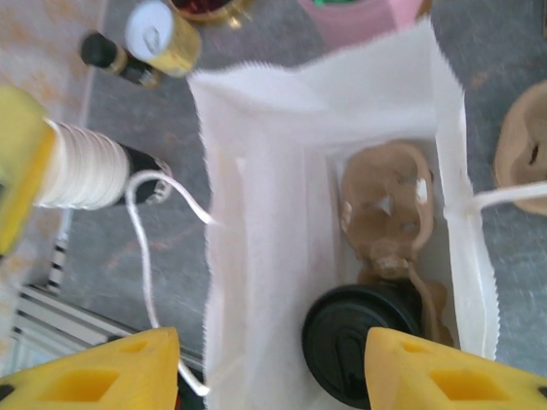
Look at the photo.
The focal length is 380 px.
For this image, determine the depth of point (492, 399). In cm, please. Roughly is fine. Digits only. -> 6
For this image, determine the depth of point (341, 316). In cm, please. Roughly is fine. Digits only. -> 27
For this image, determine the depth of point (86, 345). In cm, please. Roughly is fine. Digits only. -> 57
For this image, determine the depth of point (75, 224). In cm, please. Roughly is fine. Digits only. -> 60
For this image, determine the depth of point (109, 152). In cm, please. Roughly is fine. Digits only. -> 41
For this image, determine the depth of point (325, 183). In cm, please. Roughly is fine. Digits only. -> 37
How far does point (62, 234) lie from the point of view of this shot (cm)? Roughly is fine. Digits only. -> 62
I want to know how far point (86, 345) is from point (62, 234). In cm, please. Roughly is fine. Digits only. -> 18
